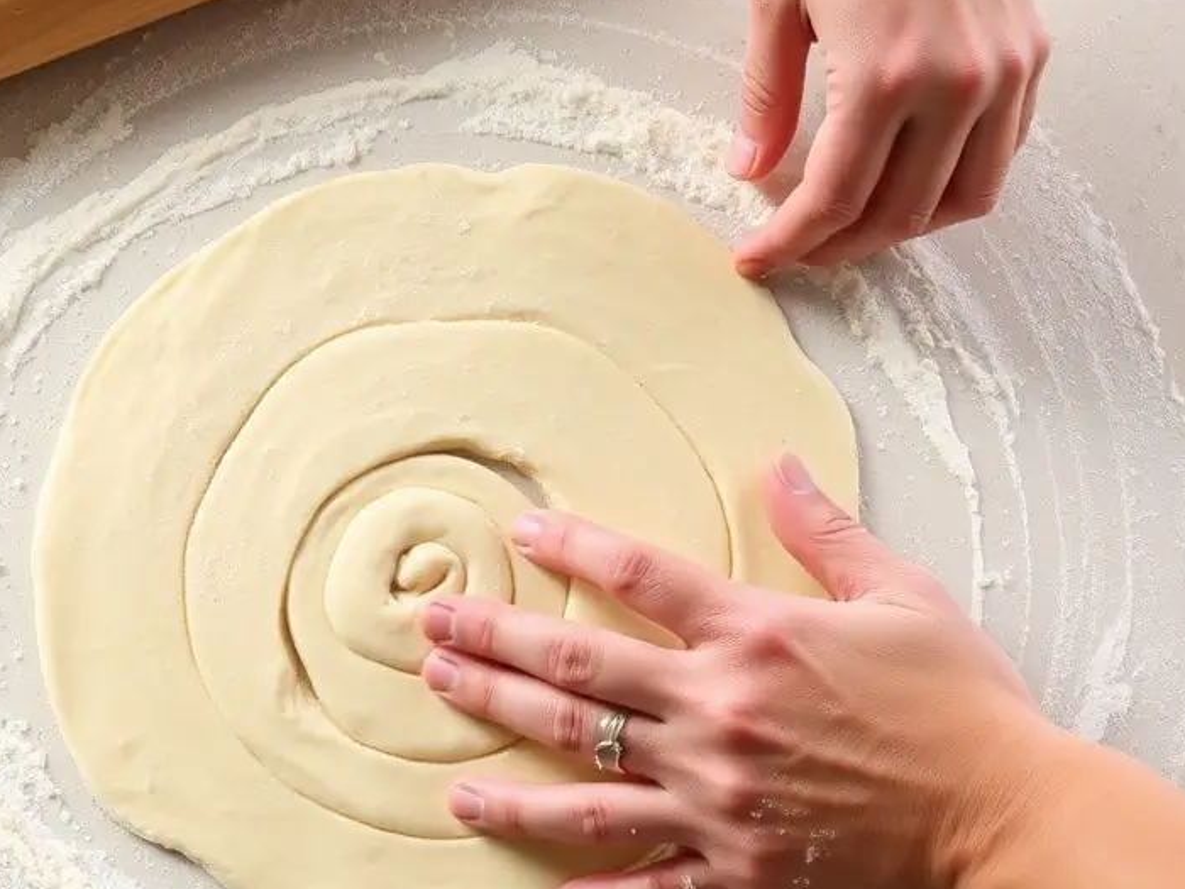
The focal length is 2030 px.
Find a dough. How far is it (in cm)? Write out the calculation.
Location: (381, 505)
Endpoints: (119, 818), (672, 207)
Size in the image = √((672 − 119)² + (818 − 207)²) = 824 px
Physical size ≈ 24.0 cm
Distance from the camera = focal length × physical size / size in the image = 2030 × 24.0 / 824 = 59.1 cm
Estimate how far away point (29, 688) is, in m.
0.600
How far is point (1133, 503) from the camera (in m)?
0.624
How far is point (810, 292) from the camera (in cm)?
62.1
